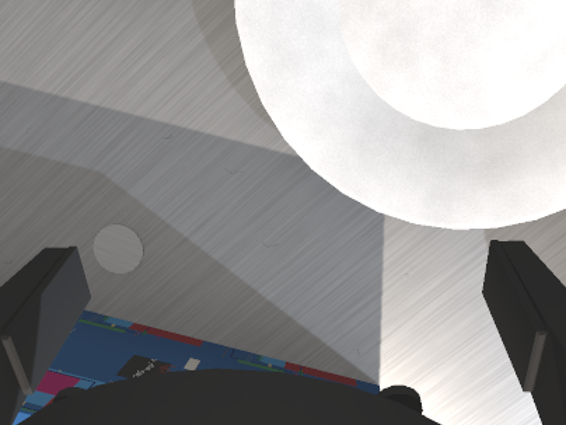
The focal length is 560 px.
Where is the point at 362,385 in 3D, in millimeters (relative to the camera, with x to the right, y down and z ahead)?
(40, 87, 276)

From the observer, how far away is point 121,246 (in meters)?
0.282

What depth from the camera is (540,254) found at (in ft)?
0.860

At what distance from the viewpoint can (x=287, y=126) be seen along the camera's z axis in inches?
9.76

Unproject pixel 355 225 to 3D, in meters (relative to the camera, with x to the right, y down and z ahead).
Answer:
(0.035, 0.006, 0.270)

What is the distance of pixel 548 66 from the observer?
246 mm

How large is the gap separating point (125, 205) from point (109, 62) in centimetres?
6.8

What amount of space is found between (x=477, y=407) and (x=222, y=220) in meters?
0.162

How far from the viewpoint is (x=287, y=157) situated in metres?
0.268

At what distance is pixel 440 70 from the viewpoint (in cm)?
25.1

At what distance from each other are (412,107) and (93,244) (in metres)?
0.171

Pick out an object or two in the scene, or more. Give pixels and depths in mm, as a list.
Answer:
- coin (118, 248): 282 mm
- plate (479, 46): 248 mm

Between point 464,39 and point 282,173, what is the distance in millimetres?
102

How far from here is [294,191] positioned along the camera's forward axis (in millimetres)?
270

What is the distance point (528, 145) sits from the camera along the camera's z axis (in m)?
0.247
